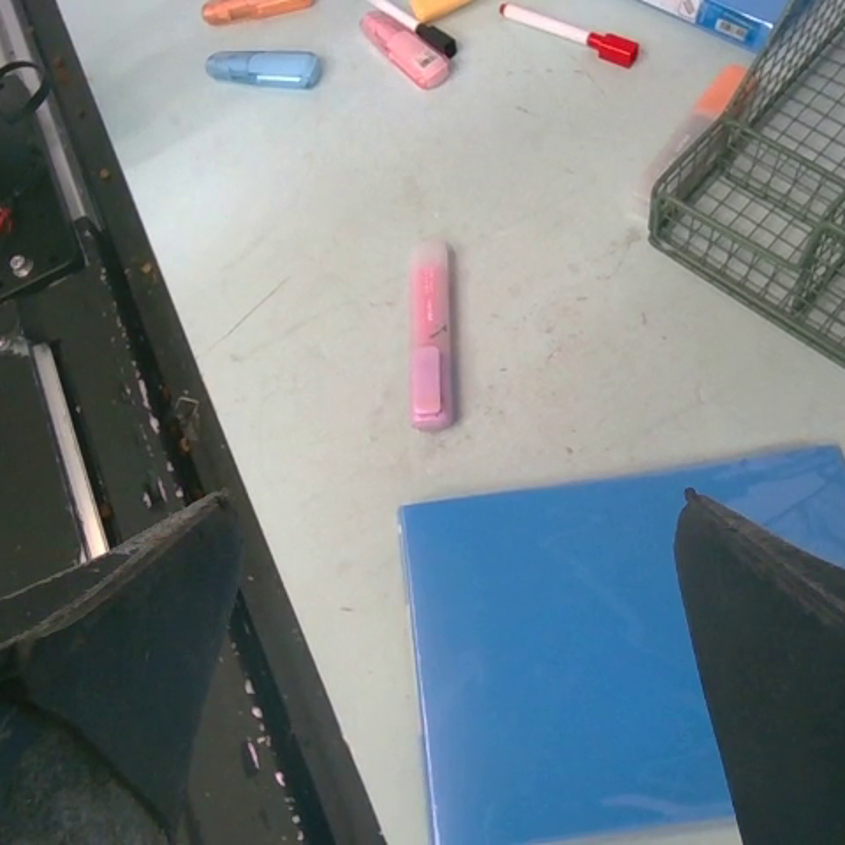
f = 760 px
Tell me whether the jaws would still fall short of the red-capped marker once pushed 7 inches along their axis.
1) Yes
2) No
-> 1)
How far is the fingertip position from the pink highlighter @ column 428, row 259?
1) 3.7 inches
2) 12.8 inches
3) 6.9 inches
-> 2)
gripper has to go left to reach the red-capped marker?
1) No
2) Yes
-> 1)
In which lateral direction, left or right, does the blue folder @ column 564, row 703 sit relative to the gripper?
1) right
2) left
-> 1)
Project the fingertip-to-blue folder @ column 564, row 703 vector onto the approach axis: how long is it?
1) 1.5 inches
2) 3.0 inches
-> 1)
